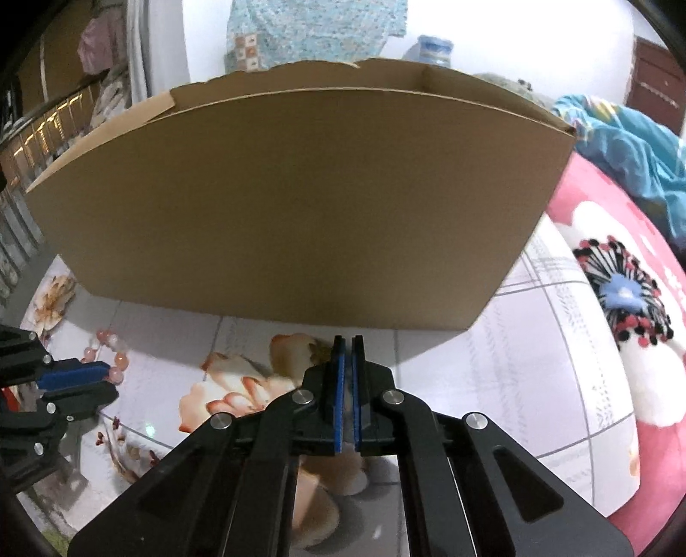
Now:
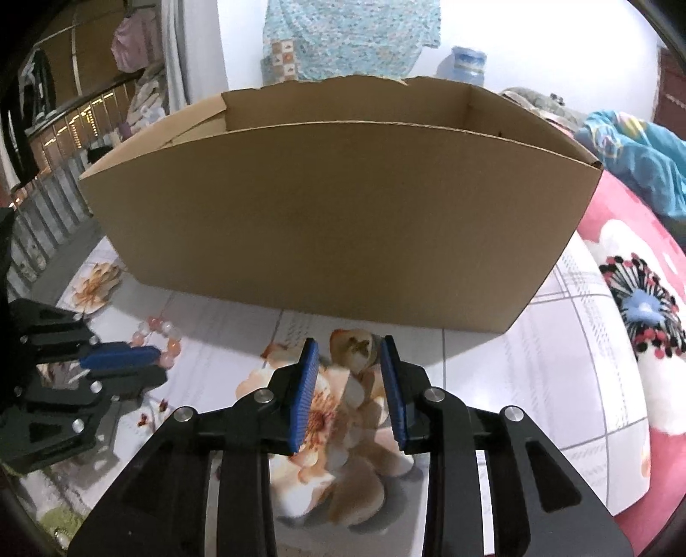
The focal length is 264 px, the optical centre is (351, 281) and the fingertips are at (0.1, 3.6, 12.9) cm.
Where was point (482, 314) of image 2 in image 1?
[442, 309]
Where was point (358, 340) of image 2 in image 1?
[301, 346]
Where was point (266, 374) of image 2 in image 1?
[208, 387]
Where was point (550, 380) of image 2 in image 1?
[521, 379]
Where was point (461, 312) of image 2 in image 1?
[419, 307]
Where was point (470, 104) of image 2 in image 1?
[426, 84]
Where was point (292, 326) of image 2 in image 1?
[231, 333]
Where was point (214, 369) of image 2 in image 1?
[158, 382]
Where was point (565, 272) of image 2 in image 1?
[535, 258]
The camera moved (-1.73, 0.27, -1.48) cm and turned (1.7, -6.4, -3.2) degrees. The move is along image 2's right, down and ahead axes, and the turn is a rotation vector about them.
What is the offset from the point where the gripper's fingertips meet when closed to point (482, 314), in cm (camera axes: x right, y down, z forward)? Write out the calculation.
Same point in image 1: (442, 309)
Lens distortion: too large to triangulate
Depth ~ 13.1 cm
Right of the camera ~ 7.1 cm
Down from the camera ~ 1.8 cm
Offset = (right, down, depth) - fingertips = (7.1, 1.8, 13.1) - (0.1, 3.6, 12.9) = (7.0, -1.8, 0.2) cm
Would closing now pinch that exact spot? no
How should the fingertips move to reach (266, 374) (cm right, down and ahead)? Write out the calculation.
Same point in image 1: (208, 387)
Lens distortion: too large to triangulate
Depth ~ 13.5 cm
Right of the camera ~ -4.7 cm
Down from the camera ~ 5.2 cm
Offset = (right, down, depth) - fingertips = (-4.7, 5.2, 13.5) - (0.1, 3.6, 12.9) = (-4.8, 1.6, 0.6) cm
Would closing now pinch that exact spot? maybe
